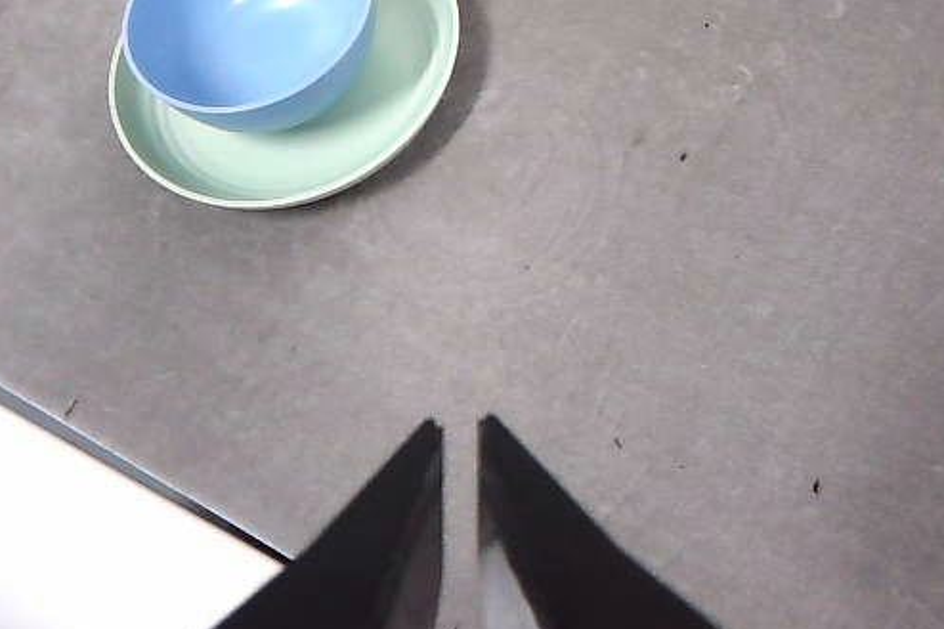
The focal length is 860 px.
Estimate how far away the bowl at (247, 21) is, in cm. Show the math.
Real size ≈ 13.3 cm
Edge pixels: (125, 18), (371, 18)
Size in the image = 371 − 125 = 246 px
Depth = focal length × real size ÷ size in the image = 860 × 13.3 ÷ 246 = 46.5 cm
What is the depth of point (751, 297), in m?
0.395
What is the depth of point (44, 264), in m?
0.467
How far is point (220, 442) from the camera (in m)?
0.408
